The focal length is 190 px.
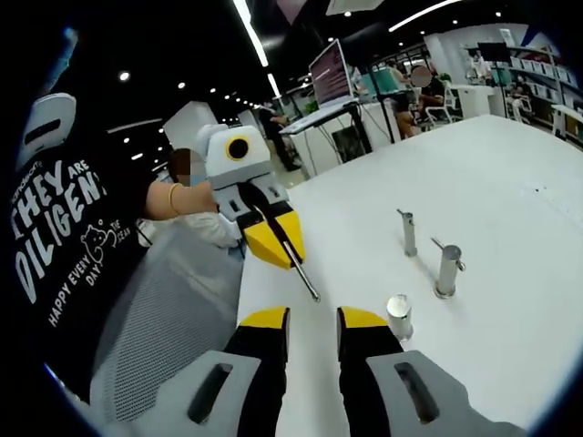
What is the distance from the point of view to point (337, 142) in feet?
6.72

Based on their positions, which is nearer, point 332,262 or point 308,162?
point 332,262

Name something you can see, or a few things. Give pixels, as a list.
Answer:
- cotter pin (302,274)

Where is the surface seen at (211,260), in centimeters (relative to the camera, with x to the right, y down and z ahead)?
(-17.5, 7.4, 33.1)

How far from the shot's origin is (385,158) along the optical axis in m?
0.49

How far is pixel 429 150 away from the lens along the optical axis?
42.6cm

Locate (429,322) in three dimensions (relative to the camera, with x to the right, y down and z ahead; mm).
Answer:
(126, 101, 144)

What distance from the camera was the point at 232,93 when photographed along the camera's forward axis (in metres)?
4.20

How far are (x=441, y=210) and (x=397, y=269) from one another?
0.13m

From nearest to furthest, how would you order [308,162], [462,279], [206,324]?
[462,279] → [206,324] → [308,162]

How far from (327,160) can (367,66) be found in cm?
107.6

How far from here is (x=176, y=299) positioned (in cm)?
21.9

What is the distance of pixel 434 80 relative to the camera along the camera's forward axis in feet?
4.57

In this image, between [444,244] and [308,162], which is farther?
[308,162]

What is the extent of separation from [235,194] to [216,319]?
202 millimetres

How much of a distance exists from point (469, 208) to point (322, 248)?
10.08 inches

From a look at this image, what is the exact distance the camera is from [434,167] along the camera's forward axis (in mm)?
357

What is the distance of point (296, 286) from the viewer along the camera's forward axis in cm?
26.7
